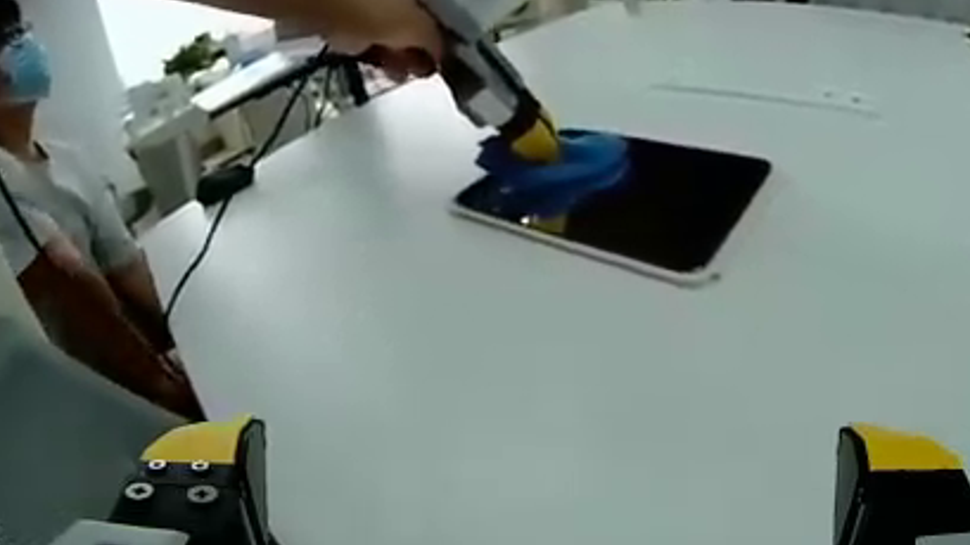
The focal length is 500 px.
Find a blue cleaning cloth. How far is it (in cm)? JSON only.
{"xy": [596, 159], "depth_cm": 39.8}
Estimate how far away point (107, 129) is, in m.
2.88
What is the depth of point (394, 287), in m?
0.34
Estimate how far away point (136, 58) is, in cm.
300.3
